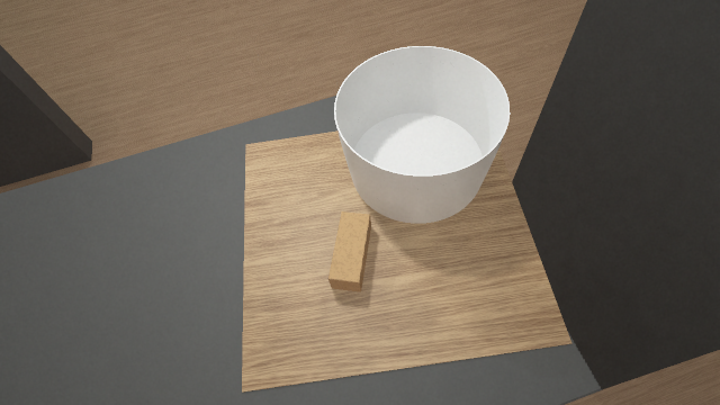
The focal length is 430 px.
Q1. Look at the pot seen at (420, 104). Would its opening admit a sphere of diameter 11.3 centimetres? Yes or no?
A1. Yes.

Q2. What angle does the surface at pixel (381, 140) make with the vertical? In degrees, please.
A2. 90 degrees.

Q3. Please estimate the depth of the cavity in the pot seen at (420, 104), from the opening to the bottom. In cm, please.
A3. 11.5 centimetres.

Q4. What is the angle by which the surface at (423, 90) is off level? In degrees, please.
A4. 85 degrees.

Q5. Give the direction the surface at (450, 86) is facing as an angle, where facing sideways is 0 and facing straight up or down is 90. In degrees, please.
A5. 4 degrees.

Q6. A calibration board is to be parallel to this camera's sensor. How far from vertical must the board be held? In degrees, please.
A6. 59 degrees.

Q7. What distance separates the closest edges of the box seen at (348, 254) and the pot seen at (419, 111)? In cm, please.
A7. 1.9 centimetres.

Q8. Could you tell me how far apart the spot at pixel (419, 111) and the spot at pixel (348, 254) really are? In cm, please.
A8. 26.4 centimetres.

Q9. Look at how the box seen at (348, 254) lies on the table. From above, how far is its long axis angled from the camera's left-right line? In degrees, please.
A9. 81 degrees.

